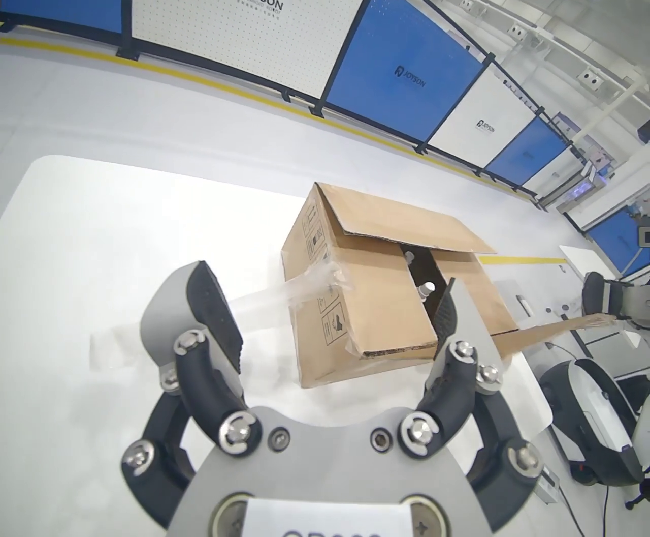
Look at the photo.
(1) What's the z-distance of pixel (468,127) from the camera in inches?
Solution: 115.2 in
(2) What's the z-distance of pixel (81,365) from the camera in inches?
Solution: 9.5 in
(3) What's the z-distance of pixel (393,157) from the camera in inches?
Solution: 101.0 in
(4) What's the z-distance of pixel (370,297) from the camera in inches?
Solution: 10.4 in
